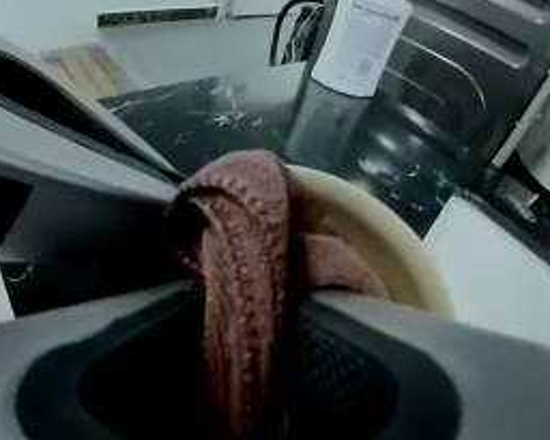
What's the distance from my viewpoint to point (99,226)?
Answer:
7.9 cm
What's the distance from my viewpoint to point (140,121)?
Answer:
26.7 cm
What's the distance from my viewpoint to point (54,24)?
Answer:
136.2 cm
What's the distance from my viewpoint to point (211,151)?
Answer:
26.9 cm
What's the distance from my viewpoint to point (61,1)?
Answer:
128.3 cm
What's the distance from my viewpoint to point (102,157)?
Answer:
8.1 cm
